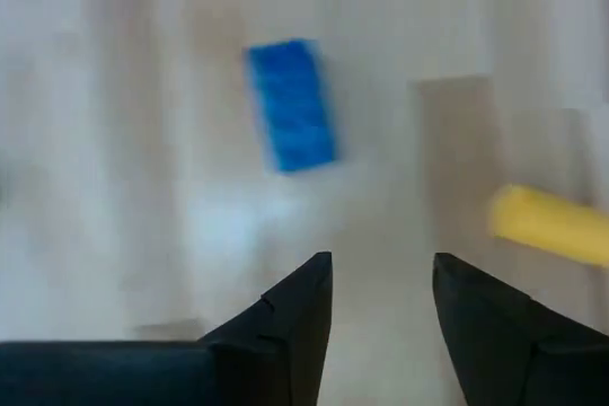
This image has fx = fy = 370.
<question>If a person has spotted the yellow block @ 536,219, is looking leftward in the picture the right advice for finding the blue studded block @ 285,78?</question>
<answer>Yes.</answer>
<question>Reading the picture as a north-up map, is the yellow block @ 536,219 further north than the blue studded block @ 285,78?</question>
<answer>No.</answer>
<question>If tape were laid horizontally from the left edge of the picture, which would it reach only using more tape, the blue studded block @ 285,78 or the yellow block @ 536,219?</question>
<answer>The yellow block.</answer>
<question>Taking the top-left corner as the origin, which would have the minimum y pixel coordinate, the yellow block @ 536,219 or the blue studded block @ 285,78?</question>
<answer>The blue studded block.</answer>
